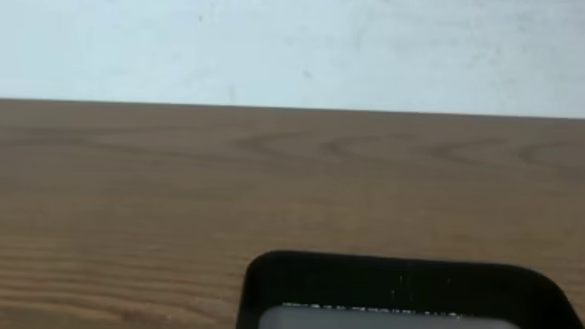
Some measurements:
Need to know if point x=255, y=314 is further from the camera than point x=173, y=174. no
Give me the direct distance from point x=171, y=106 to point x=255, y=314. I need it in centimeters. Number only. 36.4
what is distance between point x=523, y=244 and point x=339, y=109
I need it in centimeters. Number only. 28.4
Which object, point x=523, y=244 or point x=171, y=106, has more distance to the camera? point x=171, y=106
